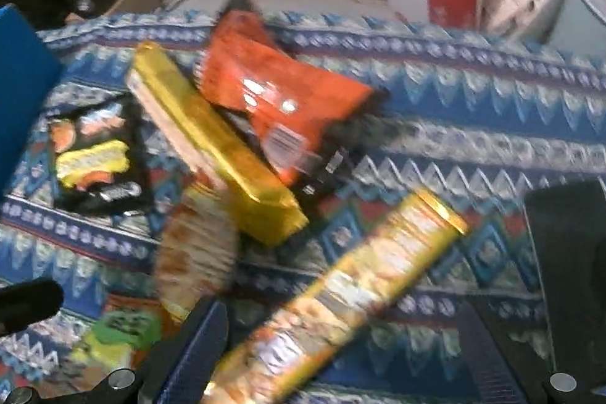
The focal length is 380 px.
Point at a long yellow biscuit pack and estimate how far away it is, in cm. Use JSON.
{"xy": [333, 307], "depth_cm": 22.0}
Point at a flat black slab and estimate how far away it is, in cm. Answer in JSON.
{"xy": [580, 283], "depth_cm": 23.3}
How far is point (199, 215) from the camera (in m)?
0.214
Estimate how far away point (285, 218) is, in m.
0.245
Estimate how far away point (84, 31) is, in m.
0.334
